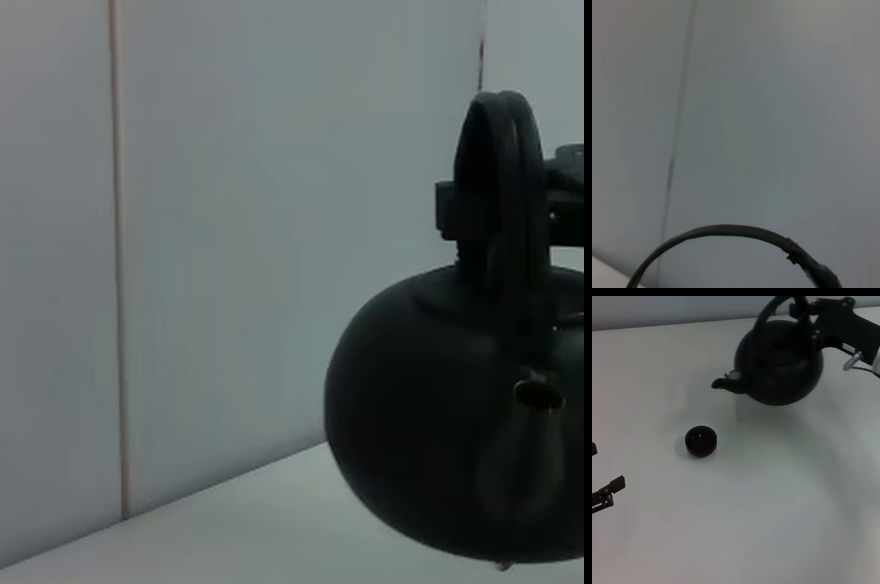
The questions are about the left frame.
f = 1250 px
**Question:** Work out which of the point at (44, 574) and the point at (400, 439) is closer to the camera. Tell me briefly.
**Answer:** The point at (400, 439), it seems.

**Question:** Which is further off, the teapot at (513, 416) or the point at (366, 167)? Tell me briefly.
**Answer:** That would be the point at (366, 167).

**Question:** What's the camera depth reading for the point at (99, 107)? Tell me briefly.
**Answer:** Maybe 60.8 cm.

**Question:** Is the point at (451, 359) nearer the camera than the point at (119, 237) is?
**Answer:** Yes

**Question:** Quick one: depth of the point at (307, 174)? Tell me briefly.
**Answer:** Around 76.2 cm.

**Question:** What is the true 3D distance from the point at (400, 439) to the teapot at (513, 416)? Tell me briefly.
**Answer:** The distance is about 3.6 cm.

